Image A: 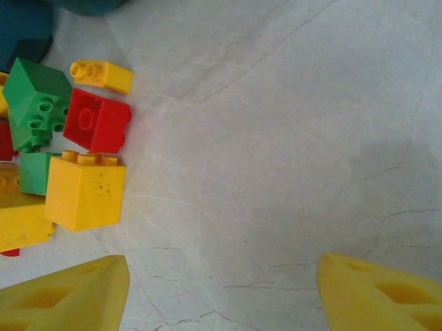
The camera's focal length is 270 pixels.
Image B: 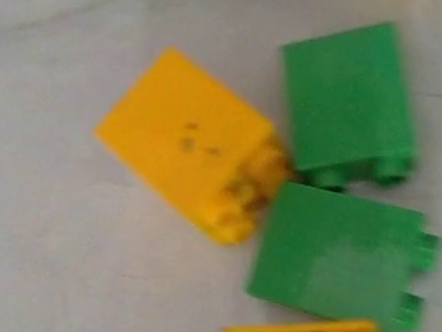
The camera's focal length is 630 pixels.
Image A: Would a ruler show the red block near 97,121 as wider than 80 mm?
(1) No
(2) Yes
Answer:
(1) No
